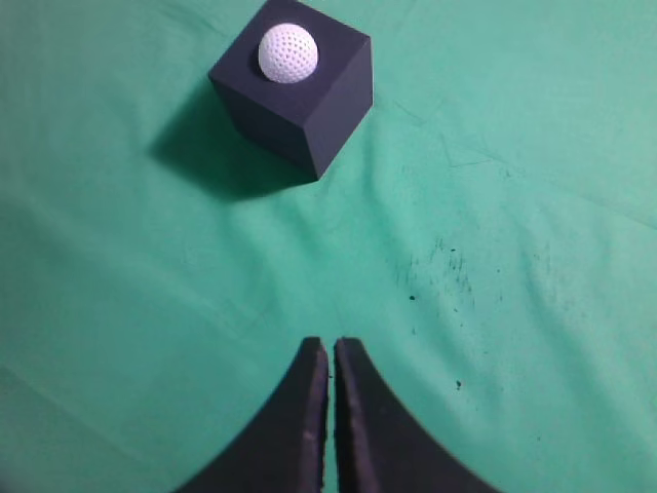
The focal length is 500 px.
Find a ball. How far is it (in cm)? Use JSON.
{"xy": [288, 52], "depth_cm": 33.1}
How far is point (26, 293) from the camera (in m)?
0.39
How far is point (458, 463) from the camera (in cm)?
6.6
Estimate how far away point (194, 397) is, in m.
0.36
